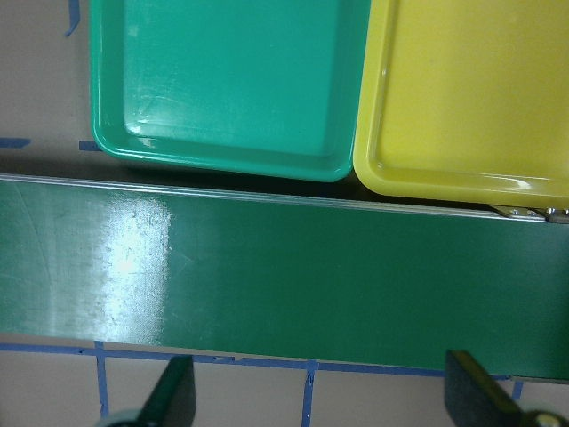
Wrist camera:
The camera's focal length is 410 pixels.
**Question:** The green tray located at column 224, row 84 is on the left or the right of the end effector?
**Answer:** Left

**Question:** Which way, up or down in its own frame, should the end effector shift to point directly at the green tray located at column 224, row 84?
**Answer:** Up

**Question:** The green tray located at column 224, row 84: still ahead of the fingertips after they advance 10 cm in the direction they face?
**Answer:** Yes

